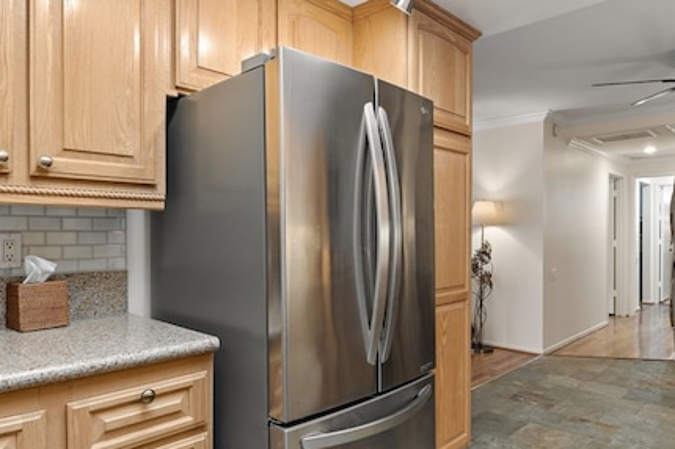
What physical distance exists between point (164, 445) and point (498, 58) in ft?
11.2

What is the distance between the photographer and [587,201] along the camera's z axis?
6.21 m

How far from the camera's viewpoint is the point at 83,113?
5.08 feet

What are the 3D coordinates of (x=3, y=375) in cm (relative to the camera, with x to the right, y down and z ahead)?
(-77, 35, 112)

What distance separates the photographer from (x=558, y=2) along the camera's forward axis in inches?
95.7

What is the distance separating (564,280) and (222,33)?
196 inches

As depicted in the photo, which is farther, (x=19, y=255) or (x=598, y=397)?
(x=598, y=397)

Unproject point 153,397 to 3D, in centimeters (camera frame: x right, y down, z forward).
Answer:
(-52, 49, 137)

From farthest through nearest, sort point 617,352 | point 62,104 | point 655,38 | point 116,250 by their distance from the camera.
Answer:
point 617,352, point 655,38, point 116,250, point 62,104

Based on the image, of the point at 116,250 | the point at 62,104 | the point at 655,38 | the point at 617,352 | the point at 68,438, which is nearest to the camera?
the point at 68,438

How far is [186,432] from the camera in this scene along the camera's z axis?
1.45 meters

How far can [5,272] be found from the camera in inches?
66.6

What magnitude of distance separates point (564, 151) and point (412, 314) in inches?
183

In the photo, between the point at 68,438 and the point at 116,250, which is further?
the point at 116,250

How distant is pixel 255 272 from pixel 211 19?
1033 mm

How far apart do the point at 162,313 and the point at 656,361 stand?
194 inches

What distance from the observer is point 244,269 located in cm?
151

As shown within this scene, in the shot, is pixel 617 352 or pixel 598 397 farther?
pixel 617 352

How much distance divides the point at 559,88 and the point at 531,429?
2.88 meters

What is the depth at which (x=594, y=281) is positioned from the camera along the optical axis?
6.35 m

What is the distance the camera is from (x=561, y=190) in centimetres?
555

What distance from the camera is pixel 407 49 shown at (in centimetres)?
231

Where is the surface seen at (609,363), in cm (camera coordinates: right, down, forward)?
(267, 137, 483)
